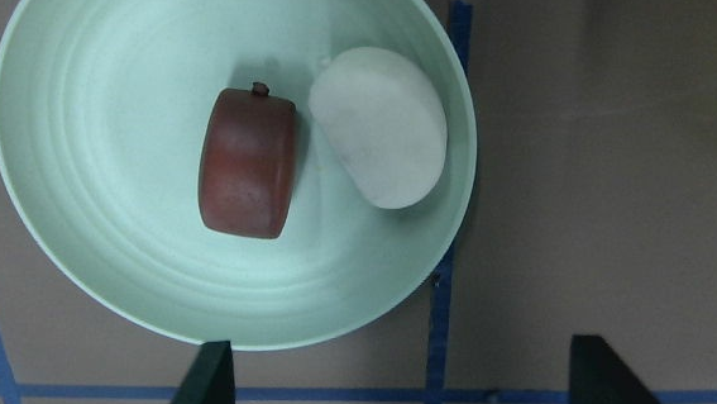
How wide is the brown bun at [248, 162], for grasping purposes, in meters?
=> 0.037 meters
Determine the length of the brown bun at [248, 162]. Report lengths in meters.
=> 0.062 meters
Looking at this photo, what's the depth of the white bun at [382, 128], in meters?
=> 0.220 meters
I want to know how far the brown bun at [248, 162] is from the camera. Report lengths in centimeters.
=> 22.6 centimeters
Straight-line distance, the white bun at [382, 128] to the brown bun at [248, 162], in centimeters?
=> 5.3 centimeters
